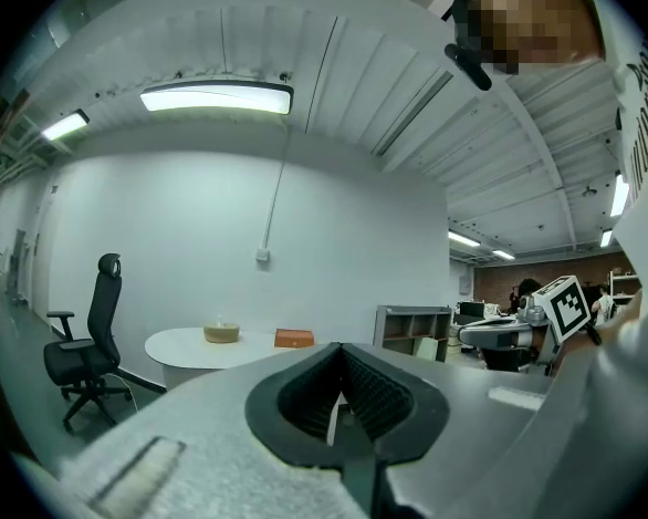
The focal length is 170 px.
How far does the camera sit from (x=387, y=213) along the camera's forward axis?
60.34 inches

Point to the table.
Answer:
(179,345)

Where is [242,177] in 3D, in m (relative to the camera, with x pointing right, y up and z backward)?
(-0.691, 0.691, -1.280)

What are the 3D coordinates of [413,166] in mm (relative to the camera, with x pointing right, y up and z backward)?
(1035, 1115, -1686)

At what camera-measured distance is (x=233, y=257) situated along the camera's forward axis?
1202 millimetres

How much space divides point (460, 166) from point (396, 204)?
969mm

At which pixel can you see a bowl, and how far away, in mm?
(221, 333), 869 mm

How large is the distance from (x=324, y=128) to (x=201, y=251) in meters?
1.550

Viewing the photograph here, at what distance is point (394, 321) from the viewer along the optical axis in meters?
1.405

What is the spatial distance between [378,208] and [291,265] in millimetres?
965

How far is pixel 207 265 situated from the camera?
1.151 m

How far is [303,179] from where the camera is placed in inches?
54.69

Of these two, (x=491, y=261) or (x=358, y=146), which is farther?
(x=491, y=261)

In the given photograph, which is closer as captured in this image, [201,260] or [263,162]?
[201,260]

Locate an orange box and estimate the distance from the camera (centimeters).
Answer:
(294,339), 98.8 centimeters

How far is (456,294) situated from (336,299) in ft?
16.290

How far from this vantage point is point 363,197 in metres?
1.492

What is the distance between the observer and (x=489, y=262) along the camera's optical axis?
3973mm

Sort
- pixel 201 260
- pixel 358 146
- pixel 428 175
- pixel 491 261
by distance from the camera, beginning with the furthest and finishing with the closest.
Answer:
pixel 491 261 > pixel 428 175 > pixel 358 146 > pixel 201 260

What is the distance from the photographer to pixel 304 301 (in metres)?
1.276
